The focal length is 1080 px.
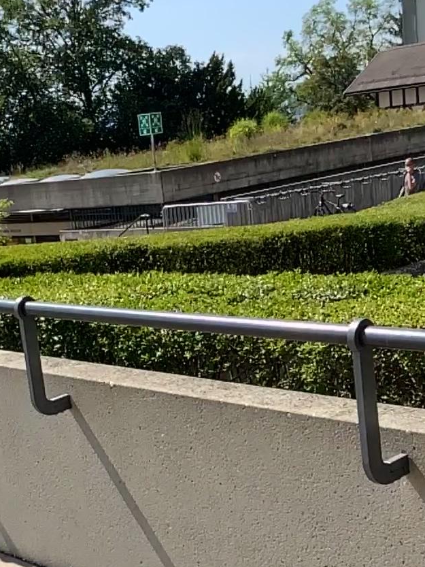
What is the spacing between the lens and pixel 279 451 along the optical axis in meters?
2.98

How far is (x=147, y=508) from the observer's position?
11.2 feet

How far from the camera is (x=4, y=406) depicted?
3890 mm

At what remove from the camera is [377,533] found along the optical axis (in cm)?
277

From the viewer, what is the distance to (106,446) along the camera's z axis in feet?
11.4
